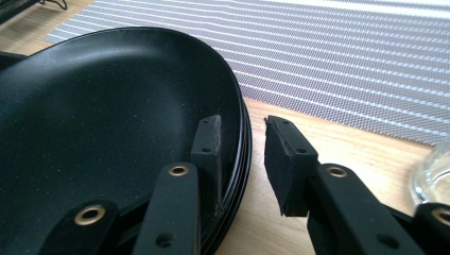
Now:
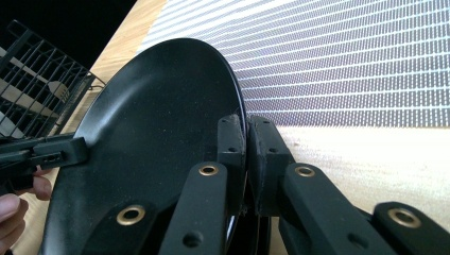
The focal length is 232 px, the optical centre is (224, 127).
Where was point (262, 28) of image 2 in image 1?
[263, 15]
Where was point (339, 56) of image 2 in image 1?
[325, 62]
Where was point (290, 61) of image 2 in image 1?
[283, 51]
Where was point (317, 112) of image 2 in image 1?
[298, 100]
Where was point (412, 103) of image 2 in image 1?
[373, 114]
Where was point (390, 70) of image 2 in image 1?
[363, 85]
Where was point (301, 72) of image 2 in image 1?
[291, 64]
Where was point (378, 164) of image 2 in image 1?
[339, 153]
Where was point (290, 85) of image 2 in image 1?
[278, 71]
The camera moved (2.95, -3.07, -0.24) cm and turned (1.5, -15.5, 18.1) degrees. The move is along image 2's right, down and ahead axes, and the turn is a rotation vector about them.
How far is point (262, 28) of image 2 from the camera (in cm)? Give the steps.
In image 1: (263, 15)
Lens distortion: small
Without the rotation = (263, 15) rotated by (-1.5, 15.5, -18.1) degrees = (291, -2)
Disparity in y = -2 - 28 = -30 px
Pixels from centre = -2 - 127 = -129 px
Depth = (focal length * move down - pixels from centre * move ahead) / disparity = (232 * (-3.07) - (-129) * (-0.24)) / (-30) = (-712.24 - 30.96) / (-30) = -743.2 / (-30) = 24.8 cm
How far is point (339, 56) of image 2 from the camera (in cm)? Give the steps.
In image 1: (325, 62)
Lens distortion: small
Without the rotation = (325, 62) rotated by (-1.5, 15.5, -18.1) degrees = (379, 15)
Disparity in y = 15 - 56 = -41 px
Pixels from centre = 15 - 127 = -112 px
Depth = (focal length * move down - pixels from centre * move ahead) / disparity = (232 * (-3.07) - (-112) * (-0.24)) / (-41) = (-712.24 - 26.88) / (-41) = -739.12 / (-41) = 18.0 cm
